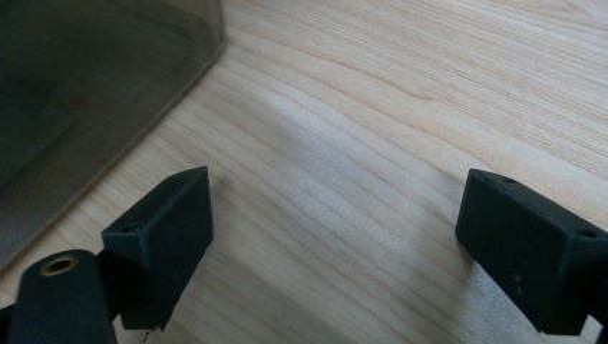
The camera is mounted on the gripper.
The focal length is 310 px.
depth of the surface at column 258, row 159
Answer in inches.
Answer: About 4.5 inches.
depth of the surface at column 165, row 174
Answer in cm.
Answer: Approximately 11.1 centimetres.
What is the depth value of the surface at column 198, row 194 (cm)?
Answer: It's 8.1 centimetres away.
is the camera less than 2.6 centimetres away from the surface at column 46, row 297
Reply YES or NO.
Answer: NO.
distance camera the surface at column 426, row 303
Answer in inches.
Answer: About 3.6 inches from the camera.
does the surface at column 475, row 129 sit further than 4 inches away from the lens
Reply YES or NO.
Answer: YES.
